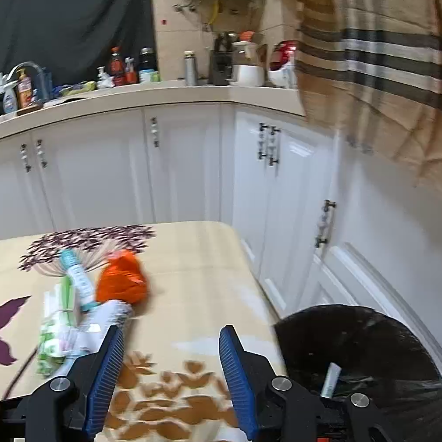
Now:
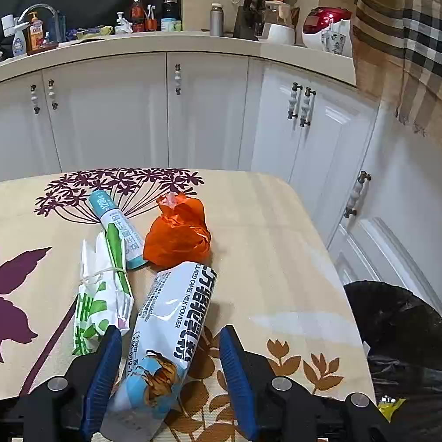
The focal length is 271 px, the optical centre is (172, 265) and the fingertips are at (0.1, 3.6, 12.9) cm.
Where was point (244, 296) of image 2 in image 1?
[171, 326]
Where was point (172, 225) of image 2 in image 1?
[111, 273]
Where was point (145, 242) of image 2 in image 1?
[96, 289]
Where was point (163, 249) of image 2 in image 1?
[105, 293]
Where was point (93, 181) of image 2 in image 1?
[65, 240]
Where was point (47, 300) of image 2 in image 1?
[25, 335]
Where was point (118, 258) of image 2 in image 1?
[67, 301]
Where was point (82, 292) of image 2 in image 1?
[44, 329]
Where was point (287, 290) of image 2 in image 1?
[210, 319]
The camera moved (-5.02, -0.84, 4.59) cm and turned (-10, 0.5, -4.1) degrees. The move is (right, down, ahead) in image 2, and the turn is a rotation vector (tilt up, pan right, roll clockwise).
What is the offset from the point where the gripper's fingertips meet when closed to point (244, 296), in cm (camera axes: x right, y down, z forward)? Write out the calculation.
Match in image 1: (171, 326)
Lens distortion: small
With the camera's turn undone = (171, 326) rotated by (10, -0.5, 4.1) degrees = (166, 277)
Disparity in x = 166 − 244 = -78 px
Pixels from centre = 166 − 172 = -6 px
Depth = (focal length × move right − pixels from centre × move ahead) ÷ disparity = (271 × (-5.02) − (-6) × 4.59) ÷ (-78) = (-1360.42 − (-27.54)) ÷ (-78) = -1332.88 ÷ (-78) = 17.1 cm
Right of the camera = (x − centre x) × depth ÷ focal length = (244 − 172) × 17.1 ÷ 271 = 4.5 cm
Down from the camera = (y − centre y) × depth ÷ focal length = (296 − 265) × 17.1 ÷ 271 = 2.0 cm
Offset = (right, down, depth) − fingertips = (4.5, 2.0, 17.1) − (0.1, 3.6, 12.9) = (4.4, -1.6, 4.2) cm
Between the fingers? no
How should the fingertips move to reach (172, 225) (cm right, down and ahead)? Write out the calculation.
Match in image 1: (111, 273)
Lens distortion: small
With the camera's turn undone = (111, 273) rotated by (10, -0.5, 4.1) degrees = (109, 221)
Disparity in x = 109 − 172 = -63 px
Pixels from centre = 109 − 172 = -63 px
Depth = (focal length × move right − pixels from centre × move ahead) ÷ disparity = (271 × (-5.02) − (-63) × 4.59) ÷ (-63) = (-1360.42 − (-289.17)) ÷ (-63) = -1071.25 ÷ (-63) = 17.0 cm
Right of the camera = (x − centre x) × depth ÷ focal length = (172 − 172) × 17.0 ÷ 271 = 0.0 cm
Down from the camera = (y − centre y) × depth ÷ focal length = (225 − 265) × 17.0 ÷ 271 = -2.5 cm
Offset = (right, down, depth) − fingertips = (0.0, -2.5, 17.0) − (0.1, 3.6, 12.9) = (-0.1, -6.1, 4.1) cm
Between the fingers? no
